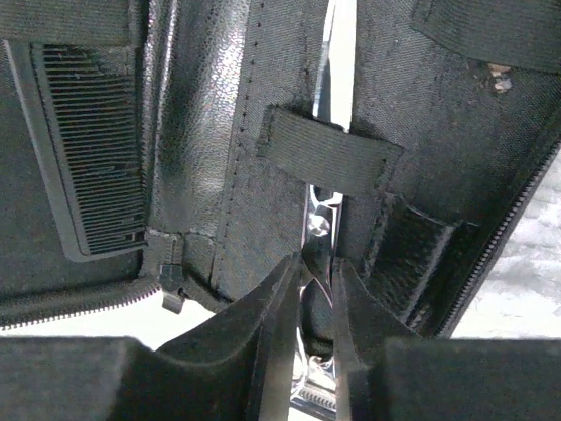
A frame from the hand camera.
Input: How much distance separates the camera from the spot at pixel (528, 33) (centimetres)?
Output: 10.3 cm
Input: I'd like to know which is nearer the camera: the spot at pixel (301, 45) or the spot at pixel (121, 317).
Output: the spot at pixel (301, 45)
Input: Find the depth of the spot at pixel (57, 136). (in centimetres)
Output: 13.3 cm
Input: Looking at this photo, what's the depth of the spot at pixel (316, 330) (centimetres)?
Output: 17.0 cm
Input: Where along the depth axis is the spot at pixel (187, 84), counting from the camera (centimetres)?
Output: 13.6 cm
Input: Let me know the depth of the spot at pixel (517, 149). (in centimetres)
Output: 11.6 cm
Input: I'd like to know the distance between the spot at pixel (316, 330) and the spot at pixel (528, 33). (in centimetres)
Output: 12.3 cm
